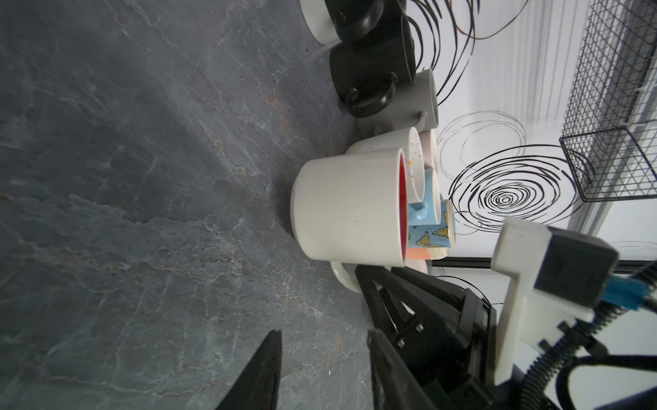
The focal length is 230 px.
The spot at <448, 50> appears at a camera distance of 43.7 centimetres.
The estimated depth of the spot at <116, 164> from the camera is 11.3 centimetres.
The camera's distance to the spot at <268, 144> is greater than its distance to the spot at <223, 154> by 3.9 centimetres.
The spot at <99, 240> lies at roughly 10.5 centimetres from the camera.
